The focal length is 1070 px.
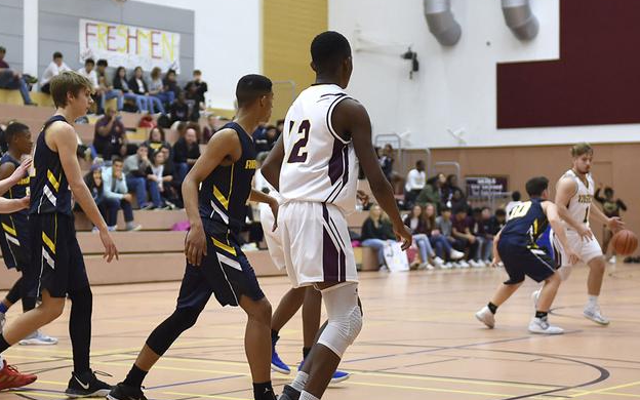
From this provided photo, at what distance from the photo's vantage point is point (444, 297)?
50.8ft

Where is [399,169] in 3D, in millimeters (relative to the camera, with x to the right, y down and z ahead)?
(2380, -907, 32278)

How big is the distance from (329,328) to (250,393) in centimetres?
174

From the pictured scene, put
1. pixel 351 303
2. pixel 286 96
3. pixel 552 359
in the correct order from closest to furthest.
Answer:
pixel 351 303 < pixel 552 359 < pixel 286 96

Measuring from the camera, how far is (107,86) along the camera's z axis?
2481 cm

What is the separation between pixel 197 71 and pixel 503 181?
978 centimetres

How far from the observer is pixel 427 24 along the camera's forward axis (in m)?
31.7

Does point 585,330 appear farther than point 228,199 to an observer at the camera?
Yes

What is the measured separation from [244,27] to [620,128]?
10.8 metres

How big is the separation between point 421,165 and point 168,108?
760cm

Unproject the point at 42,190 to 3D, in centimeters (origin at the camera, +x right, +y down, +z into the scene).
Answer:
(-165, -6, 630)

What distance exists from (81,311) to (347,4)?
2766cm

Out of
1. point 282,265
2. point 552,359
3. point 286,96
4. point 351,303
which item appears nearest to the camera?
point 351,303

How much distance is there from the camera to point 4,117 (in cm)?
2136

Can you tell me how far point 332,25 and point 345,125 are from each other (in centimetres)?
2867

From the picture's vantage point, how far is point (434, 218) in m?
26.0

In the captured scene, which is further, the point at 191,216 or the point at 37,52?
the point at 37,52

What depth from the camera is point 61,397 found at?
6402 mm

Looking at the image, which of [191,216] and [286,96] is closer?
[191,216]

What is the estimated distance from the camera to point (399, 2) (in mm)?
32327

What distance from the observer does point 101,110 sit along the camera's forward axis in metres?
24.5

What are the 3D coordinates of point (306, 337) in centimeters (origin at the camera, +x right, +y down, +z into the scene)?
(-9, 86, 667)

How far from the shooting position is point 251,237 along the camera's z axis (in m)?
22.1
